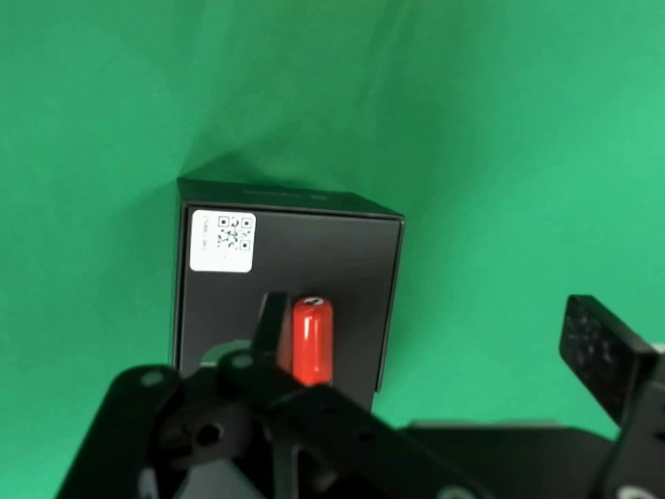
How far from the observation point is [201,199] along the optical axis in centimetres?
21.3

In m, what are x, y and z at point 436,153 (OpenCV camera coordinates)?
(0.065, -0.060, 0.320)

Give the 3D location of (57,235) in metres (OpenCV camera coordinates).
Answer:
(-0.141, -0.007, 0.262)

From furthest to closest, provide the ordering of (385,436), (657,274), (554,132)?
(657,274)
(554,132)
(385,436)

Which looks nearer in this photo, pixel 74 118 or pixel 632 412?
pixel 632 412

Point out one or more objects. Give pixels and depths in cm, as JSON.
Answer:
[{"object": "box", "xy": [332, 252], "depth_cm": 23.0}, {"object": "marker", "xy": [312, 340], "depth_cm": 22.8}]

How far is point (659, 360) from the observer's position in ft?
0.384

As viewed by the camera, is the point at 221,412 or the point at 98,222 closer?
the point at 221,412

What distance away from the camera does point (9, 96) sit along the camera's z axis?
241 mm

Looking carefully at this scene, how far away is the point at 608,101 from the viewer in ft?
1.166

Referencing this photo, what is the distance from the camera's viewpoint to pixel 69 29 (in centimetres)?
24.2

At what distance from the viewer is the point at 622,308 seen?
40.5 cm

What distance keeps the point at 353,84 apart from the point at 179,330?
16.9cm

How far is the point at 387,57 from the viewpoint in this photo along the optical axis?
0.971 ft

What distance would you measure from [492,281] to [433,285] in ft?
0.156

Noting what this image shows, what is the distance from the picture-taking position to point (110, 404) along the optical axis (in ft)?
0.325

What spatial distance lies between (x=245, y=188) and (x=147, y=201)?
5.5 cm

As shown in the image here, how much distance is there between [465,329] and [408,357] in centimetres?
4.7
